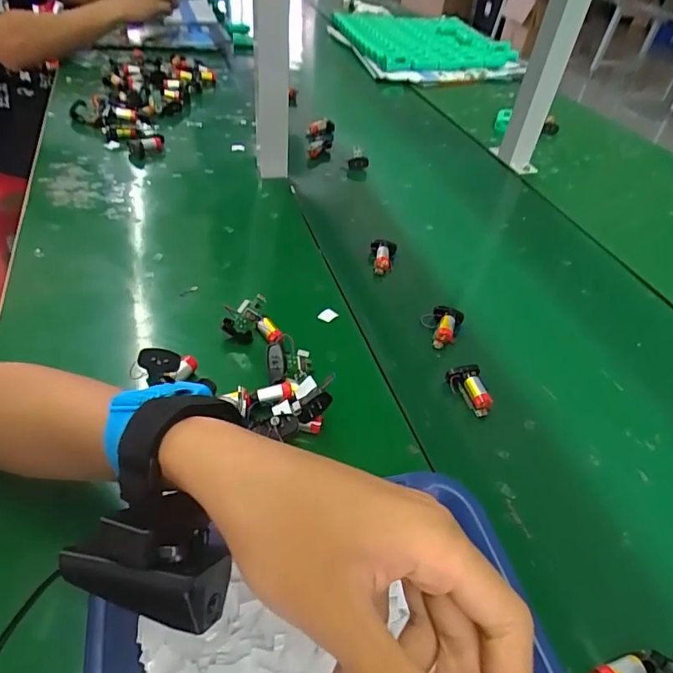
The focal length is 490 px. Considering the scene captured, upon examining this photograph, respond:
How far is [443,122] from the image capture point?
98.0 centimetres

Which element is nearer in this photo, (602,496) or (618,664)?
(618,664)

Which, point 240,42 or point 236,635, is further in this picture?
point 240,42

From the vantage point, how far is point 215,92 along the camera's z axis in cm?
99.8

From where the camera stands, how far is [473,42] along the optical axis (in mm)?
1349

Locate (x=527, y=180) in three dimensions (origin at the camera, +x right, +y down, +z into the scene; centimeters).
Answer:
(33.3, -27.2, 84.4)

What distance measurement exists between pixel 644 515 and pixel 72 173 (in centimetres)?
75.5

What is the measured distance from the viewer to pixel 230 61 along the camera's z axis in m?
1.174

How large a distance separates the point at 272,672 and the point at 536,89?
848 mm

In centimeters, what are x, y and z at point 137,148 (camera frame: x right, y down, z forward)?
(-29.6, -28.0, 72.0)

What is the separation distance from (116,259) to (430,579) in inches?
19.58

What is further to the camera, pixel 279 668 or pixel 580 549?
pixel 580 549

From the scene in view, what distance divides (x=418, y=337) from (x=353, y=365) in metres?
0.098

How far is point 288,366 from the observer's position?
1.411 feet

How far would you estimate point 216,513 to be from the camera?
7.13 inches

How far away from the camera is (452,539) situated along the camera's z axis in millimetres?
169

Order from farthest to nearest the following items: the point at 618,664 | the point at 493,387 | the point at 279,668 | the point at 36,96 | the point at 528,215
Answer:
the point at 36,96
the point at 528,215
the point at 493,387
the point at 618,664
the point at 279,668

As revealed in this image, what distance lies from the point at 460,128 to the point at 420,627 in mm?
953

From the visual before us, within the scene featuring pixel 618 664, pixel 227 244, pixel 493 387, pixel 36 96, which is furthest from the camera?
pixel 36 96

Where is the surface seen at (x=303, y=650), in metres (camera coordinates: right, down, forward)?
(-0.019, 0.182, 0.282)

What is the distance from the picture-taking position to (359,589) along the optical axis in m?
0.166

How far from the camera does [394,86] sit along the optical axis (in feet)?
3.775

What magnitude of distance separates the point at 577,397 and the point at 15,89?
1253 mm
